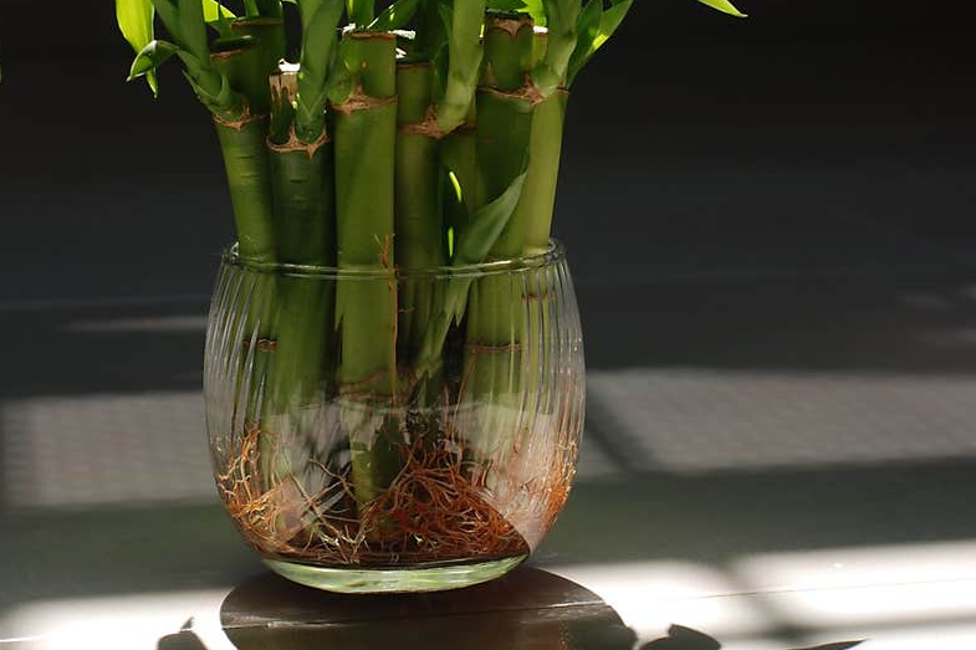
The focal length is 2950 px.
- From this photo, how wide is the clear glass vase at [394, 418]?
(A) 717 millimeters (B) 188 millimeters (C) 96 millimeters (D) 367 millimeters
- (C) 96 millimeters
- What is the maximum extent of the brown roots?
(A) 20 millimeters (B) 33 millimeters (C) 87 millimeters (D) 53 millimeters
- (C) 87 millimeters
- Estimate how far from the lens the brown roots is.
(A) 1468 millimeters (B) 755 millimeters
- (B) 755 millimeters
